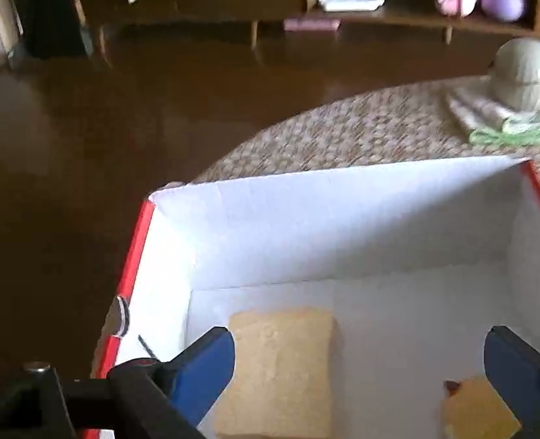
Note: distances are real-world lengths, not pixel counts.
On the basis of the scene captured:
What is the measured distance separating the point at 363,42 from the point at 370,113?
142.3 centimetres

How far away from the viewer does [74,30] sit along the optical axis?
2.148m

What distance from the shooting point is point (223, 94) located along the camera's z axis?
1730mm

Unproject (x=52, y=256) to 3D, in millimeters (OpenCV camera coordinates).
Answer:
(-629, 104, 1303)

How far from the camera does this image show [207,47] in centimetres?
203.9

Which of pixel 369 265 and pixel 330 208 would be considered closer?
pixel 330 208

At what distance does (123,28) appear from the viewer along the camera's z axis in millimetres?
2257

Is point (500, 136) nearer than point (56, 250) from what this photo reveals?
Yes

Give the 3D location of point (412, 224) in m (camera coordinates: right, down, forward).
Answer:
(0.104, 0.004, 0.350)

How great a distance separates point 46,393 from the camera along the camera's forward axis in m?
0.086

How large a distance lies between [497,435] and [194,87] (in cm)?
175.0

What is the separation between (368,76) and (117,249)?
1017mm

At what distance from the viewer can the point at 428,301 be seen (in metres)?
0.357

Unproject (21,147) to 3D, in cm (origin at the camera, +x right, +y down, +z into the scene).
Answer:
(-101.3, -27.9, 177.8)

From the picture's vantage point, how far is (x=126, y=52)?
219.6cm

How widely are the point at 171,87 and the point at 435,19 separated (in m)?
1.023

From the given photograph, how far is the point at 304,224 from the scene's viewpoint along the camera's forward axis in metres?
0.354

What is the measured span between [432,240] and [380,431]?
0.150 meters

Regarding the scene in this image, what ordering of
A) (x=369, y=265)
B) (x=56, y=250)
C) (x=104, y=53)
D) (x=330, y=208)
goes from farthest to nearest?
(x=104, y=53), (x=56, y=250), (x=369, y=265), (x=330, y=208)

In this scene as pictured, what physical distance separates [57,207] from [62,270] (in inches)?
11.07

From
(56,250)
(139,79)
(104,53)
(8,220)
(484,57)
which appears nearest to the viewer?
(56,250)

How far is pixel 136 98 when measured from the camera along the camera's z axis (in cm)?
184.1

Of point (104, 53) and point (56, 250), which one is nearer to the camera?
point (56, 250)
